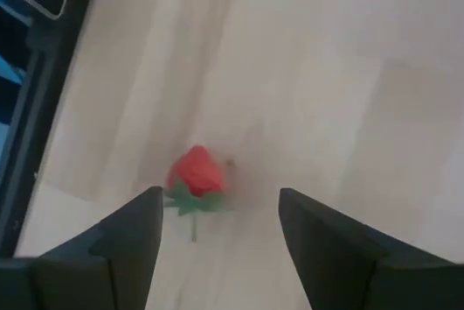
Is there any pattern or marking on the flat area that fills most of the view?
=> It has faint, blurry bands of slightly lighter and darker tone.
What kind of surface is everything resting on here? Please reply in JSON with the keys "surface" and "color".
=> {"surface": "flat, wood-like surface", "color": "pale beige"}
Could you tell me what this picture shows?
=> A small red object with green leaf-like parts and a short stem, resembling a strawberry, lies on a pale wood-toned surface between two dark gripper fingers.
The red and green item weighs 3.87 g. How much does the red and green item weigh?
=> 3.87 g
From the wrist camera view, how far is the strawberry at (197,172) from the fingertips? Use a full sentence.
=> The Euclidean distance from the gripper fingertips to the strawberry at (197,172) is 6.1 cm.
